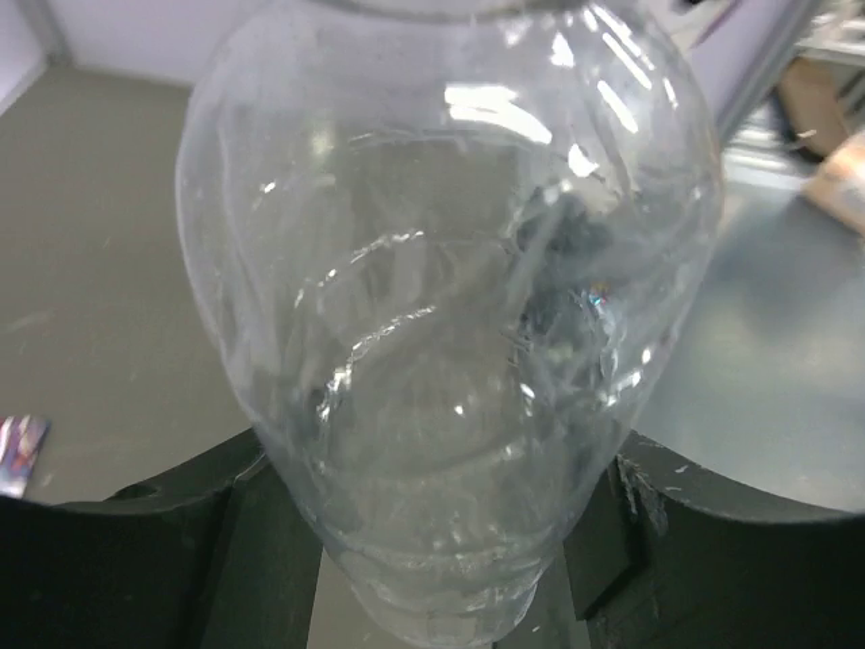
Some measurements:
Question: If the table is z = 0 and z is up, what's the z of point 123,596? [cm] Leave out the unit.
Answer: 43

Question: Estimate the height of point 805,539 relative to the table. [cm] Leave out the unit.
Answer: 45

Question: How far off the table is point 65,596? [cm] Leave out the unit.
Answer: 44

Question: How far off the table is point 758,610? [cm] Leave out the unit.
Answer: 43

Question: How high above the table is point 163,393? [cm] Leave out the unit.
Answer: 0

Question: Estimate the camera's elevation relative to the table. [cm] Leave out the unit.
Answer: 49

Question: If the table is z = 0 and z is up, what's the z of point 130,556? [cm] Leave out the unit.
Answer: 43

